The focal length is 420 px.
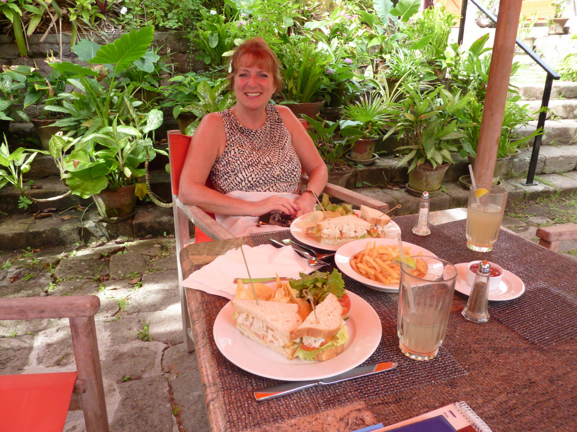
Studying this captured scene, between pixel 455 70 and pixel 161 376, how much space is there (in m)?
4.41

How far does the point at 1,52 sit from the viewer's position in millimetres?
3896

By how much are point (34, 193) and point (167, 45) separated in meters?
2.02

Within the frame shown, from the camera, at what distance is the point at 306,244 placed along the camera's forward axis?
49.6 inches

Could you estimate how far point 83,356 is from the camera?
1067 millimetres

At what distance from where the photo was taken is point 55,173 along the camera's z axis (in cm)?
367

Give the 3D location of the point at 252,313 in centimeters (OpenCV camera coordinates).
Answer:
(-7, 18, 78)

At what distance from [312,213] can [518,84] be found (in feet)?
17.0

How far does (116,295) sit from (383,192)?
239 centimetres

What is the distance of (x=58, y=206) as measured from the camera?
11.1 ft

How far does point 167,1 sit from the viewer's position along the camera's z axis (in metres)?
4.57

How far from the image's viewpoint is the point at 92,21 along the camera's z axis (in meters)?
4.20

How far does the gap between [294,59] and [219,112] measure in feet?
6.51

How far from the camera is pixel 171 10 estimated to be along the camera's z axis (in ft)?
15.1

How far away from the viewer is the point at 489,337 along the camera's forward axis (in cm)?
84

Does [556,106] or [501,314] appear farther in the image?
[556,106]

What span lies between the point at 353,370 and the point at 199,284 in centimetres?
43

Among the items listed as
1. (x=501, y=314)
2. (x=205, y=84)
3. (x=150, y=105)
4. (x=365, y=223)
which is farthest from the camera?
(x=150, y=105)

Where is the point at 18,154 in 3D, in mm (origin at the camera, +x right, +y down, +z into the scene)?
(-1954, -445, 3057)

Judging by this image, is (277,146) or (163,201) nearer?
(277,146)

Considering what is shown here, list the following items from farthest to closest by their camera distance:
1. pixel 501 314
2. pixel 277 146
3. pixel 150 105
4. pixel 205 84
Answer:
pixel 150 105 → pixel 205 84 → pixel 277 146 → pixel 501 314

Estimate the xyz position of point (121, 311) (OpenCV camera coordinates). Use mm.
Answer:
(-955, 550, 2418)

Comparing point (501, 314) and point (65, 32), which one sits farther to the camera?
point (65, 32)
